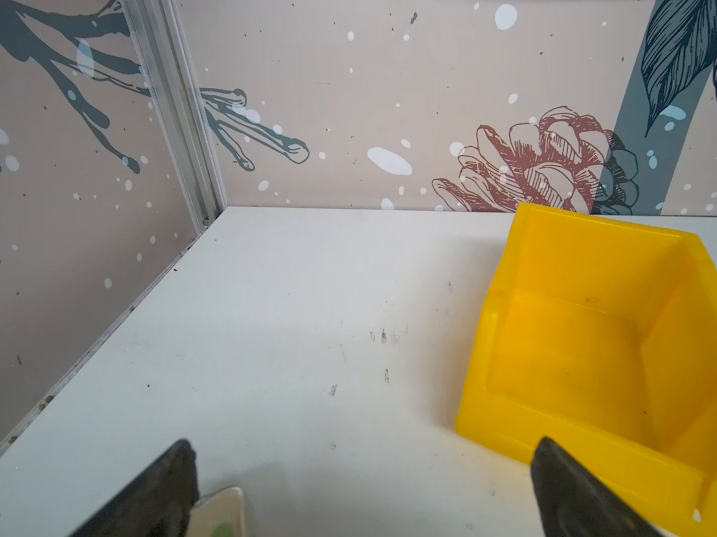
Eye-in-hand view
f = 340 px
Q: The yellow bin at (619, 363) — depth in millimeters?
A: approximately 249mm
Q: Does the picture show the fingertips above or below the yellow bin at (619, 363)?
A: below
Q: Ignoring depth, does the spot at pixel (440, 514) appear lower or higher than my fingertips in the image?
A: lower
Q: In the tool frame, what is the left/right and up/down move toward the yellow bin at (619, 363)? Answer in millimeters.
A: 193mm to the right / 88mm down
